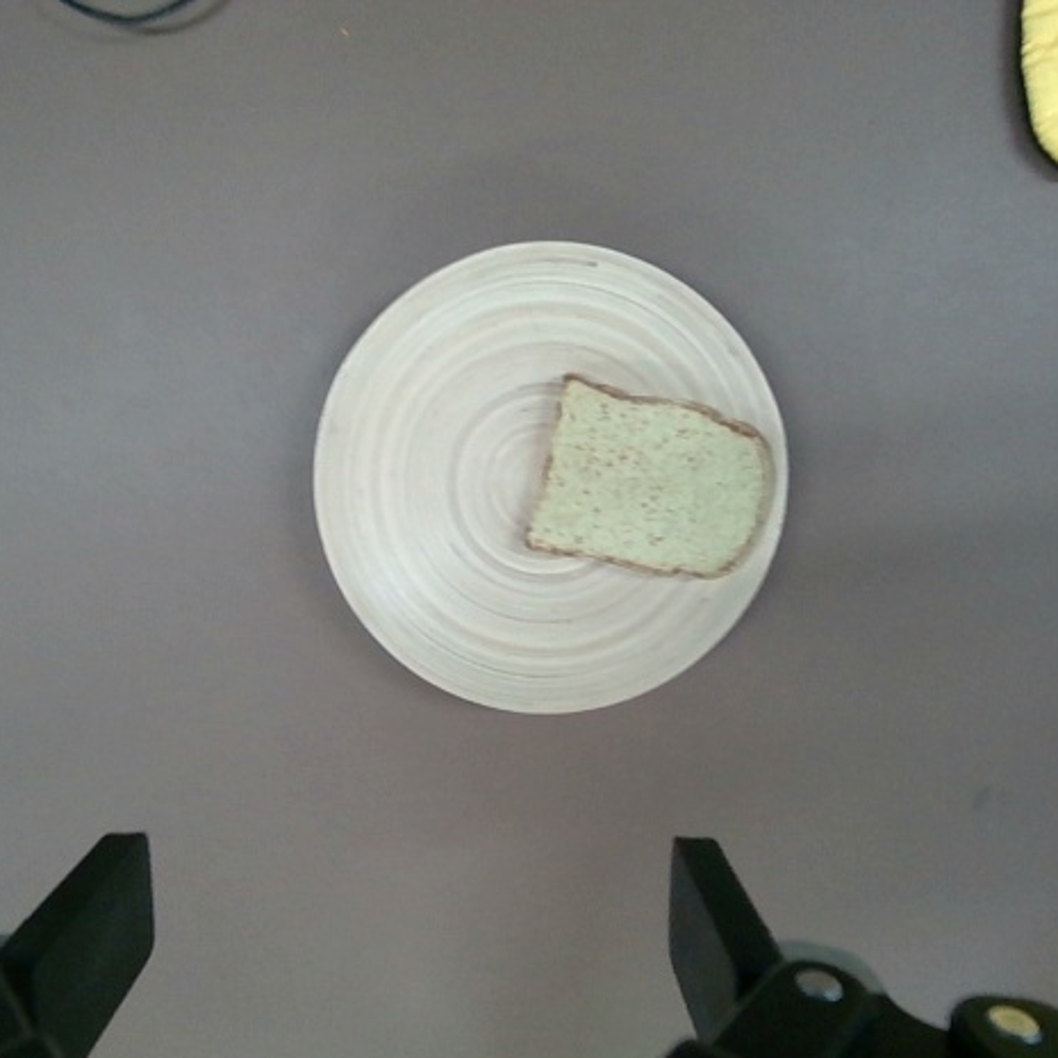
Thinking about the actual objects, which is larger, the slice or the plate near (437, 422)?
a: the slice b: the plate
b
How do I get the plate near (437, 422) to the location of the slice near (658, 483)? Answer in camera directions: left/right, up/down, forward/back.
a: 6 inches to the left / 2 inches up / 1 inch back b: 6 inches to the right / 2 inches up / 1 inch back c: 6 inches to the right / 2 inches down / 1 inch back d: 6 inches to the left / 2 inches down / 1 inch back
c
